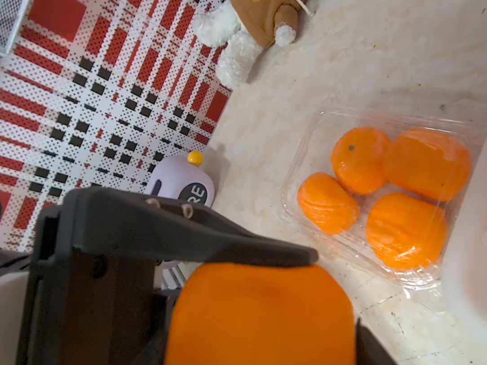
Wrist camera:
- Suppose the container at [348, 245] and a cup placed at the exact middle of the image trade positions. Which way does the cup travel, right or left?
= right
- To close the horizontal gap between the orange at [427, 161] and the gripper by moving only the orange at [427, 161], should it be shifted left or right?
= left
